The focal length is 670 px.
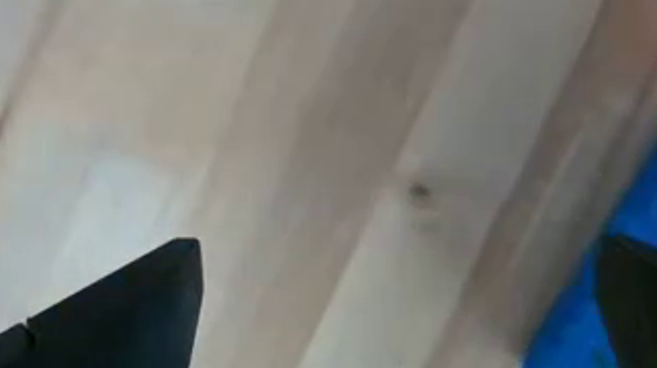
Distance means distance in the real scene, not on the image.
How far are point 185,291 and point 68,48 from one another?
8.6cm

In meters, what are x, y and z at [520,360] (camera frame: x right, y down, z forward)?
(0.056, 0.051, 0.192)

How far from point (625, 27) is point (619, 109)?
0.021m

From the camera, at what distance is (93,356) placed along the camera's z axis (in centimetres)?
7.1

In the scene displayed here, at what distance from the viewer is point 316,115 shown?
167 millimetres

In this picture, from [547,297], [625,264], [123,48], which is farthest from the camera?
[547,297]

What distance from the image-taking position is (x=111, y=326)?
76 millimetres

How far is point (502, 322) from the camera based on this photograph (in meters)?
0.188

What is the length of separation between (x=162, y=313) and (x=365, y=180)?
9.1 centimetres

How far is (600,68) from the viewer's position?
0.170 m

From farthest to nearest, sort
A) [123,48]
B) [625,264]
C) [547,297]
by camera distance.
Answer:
[547,297] → [123,48] → [625,264]

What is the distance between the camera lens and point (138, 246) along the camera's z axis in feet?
0.569

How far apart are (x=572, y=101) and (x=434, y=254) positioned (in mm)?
54

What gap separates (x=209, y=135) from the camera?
167 millimetres

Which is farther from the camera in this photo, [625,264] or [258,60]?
[258,60]

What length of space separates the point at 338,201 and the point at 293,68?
0.036m

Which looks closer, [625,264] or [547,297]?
[625,264]

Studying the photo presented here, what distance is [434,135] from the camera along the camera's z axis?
17.1 centimetres

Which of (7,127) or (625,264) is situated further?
(7,127)

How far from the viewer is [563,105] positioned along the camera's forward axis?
17.1cm

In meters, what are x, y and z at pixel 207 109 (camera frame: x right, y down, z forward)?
(-0.030, -0.019, 0.165)

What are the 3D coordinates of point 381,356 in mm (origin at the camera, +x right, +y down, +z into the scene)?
(15, 48, 188)

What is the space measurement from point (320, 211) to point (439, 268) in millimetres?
37
